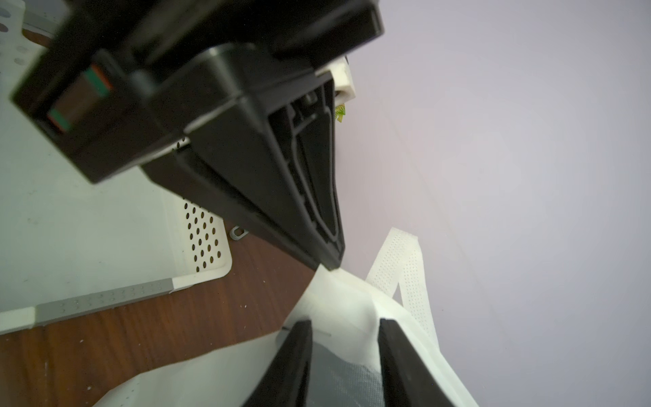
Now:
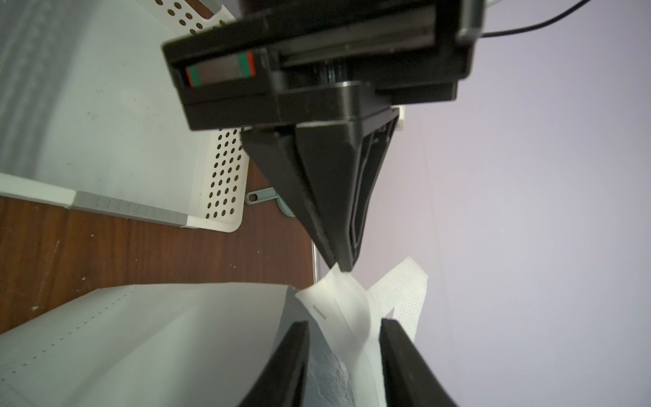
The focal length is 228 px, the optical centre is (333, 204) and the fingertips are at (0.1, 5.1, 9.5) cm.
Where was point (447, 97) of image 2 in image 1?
[371, 32]
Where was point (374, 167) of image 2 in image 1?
[325, 147]
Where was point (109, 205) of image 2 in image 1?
[79, 305]
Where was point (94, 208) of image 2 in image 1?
[63, 314]
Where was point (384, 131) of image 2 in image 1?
[315, 102]
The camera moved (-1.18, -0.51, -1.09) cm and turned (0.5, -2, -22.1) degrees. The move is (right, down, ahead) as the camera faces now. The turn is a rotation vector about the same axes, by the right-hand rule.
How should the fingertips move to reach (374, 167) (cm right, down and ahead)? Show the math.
Match in image 1: (325, 147)
Lens distortion: small
Without the rotation = (325, 147) rotated by (-0.5, 2, 22.1) degrees = (354, 152)
Disparity in x = 354 - 374 = -20 px
Pixels from centre = 354 - 333 = 21 px
Depth = (focal length * move right - pixels from centre * move ahead) / disparity = (228 * (-1.18) - 21 * (-1.09)) / (-20) = (-269.04 - (-22.89)) / (-20) = -246.15 / (-20) = 12.3 cm
Right of the camera = (x - centre x) * depth / focal length = (374 - 333) * 12.3 / 228 = 2.2 cm
Down from the camera = (y - centre y) * depth / focal length = (167 - 204) * 12.3 / 228 = -2.0 cm
From the fingertips = (right, down, depth) - fingertips = (2.2, -2.0, 12.3) - (0.1, 5.1, 9.5) = (2.1, -7.1, 2.8) cm
Would closing now pinch that exact spot? no
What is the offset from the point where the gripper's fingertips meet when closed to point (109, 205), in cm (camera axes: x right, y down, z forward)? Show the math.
Match in image 1: (79, 305)
Lens distortion: small, but non-square pixels can throw off triangulation
Estimated depth ~ 19.6 cm
Right of the camera = (x - centre x) * depth / focal length = (109 - 333) * 19.6 / 228 = -19.3 cm
Down from the camera = (y - centre y) * depth / focal length = (205 - 204) * 19.6 / 228 = 0.1 cm
From the fingertips = (right, down, depth) - fingertips = (-19.3, 0.1, 19.6) - (0.1, 5.1, 9.5) = (-19.4, -5.0, 10.1) cm
Would closing now pinch that exact spot? no
